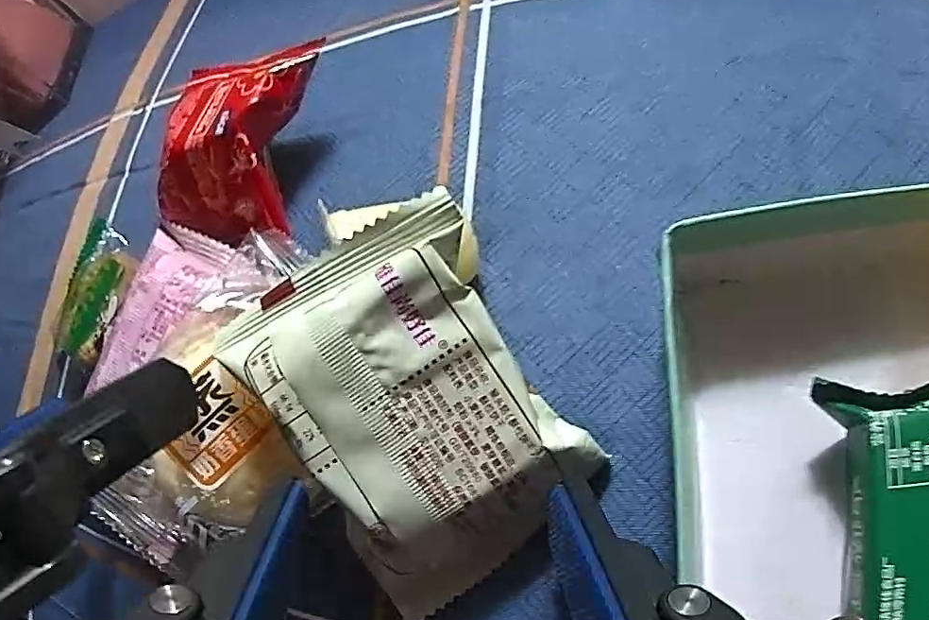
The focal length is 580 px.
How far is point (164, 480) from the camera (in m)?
0.13
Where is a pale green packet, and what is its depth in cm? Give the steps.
Pixel: (378, 362)
Edges: (315, 478), (503, 343)
Apparent span = √((503 − 315)² + (478 − 343)²) = 231 px
True span ≈ 4.6 cm
Distance = focal length × true span ÷ apparent span = 580 × 4.6 ÷ 231 = 11.5 cm
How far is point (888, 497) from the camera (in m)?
0.08
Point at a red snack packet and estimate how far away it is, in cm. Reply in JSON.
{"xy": [221, 191], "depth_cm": 19.4}
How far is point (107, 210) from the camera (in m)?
0.28
